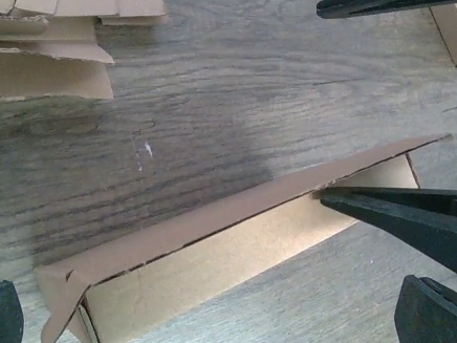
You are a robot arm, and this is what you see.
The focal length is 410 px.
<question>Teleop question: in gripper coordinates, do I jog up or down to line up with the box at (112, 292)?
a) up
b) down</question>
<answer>b</answer>
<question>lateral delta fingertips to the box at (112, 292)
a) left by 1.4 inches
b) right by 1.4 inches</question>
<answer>a</answer>
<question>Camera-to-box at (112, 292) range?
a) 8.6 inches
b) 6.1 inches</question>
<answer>b</answer>
